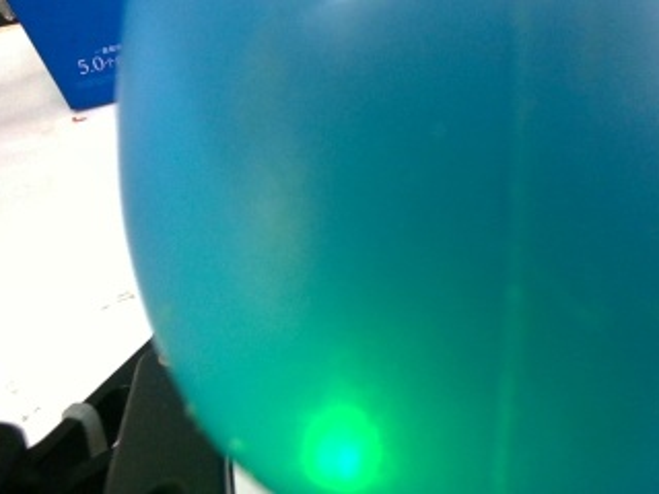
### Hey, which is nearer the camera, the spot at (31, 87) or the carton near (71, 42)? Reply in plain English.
That would be the carton near (71, 42).

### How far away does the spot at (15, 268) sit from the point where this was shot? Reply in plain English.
Close to 24.2 centimetres.

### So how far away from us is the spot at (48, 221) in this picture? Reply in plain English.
That's 26.6 centimetres.

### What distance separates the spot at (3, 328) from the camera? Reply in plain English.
About 21.6 centimetres from the camera.

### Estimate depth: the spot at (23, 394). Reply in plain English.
Approximately 19.1 centimetres.

